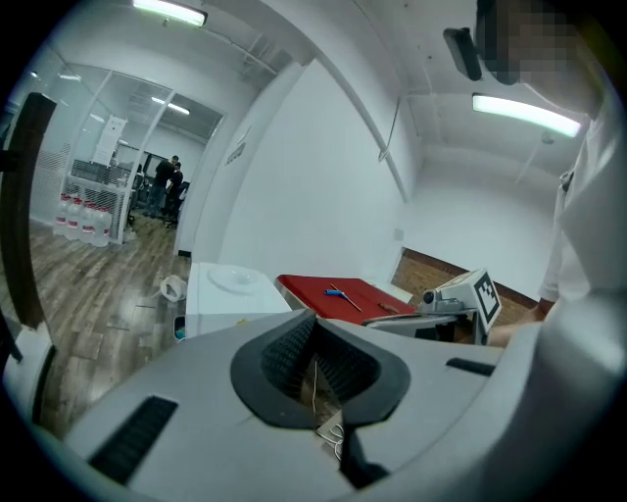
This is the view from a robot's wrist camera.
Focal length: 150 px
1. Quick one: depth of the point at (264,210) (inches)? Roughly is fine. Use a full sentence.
Relative to the camera, the point at (264,210) sits at a depth of 28 inches.
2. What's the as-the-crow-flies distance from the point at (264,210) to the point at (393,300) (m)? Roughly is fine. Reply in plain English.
Straight-line distance, the point at (264,210) to the point at (393,300): 1.38 meters.
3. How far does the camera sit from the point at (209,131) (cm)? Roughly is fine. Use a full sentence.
Relative to the camera, the point at (209,131) sits at a depth of 312 centimeters.
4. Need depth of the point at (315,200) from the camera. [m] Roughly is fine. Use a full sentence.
The range from the camera to the point at (315,200) is 0.93 meters.
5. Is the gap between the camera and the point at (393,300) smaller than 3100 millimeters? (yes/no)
Yes
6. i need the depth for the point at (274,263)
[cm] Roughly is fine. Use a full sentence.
From the viewpoint of this photo, the point at (274,263) is 87 centimeters away.
